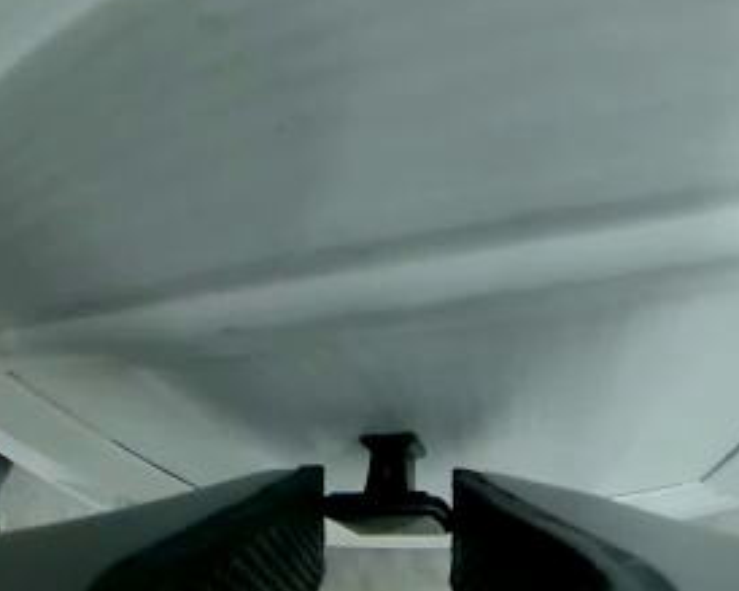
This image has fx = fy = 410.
Question: Estimate how far from the lens the surface at (346,589) is. (in mm) Just the number.
Answer: 518

Question: Give me the range from the camera to the surface at (20,292). (in mm) Just the number.
Answer: 83

Question: How far off is the surface at (217,360) from whoever took this picture, in mm? Just the number.
Answer: 91

Question: Depth of the surface at (273,344) from the viewer, in mm? Just the number.
Answer: 83

Question: How far does the surface at (235,325) lie from the point of view of this shot, in mm? Just the number.
Answer: 80

Question: Not the pixel distance, the real one: how far is the surface at (381,376) from the surface at (273,344), in mm? Just the number.
Answer: 24

Question: Quick one: depth of the surface at (203,314), in mm? Just the number.
Answer: 78

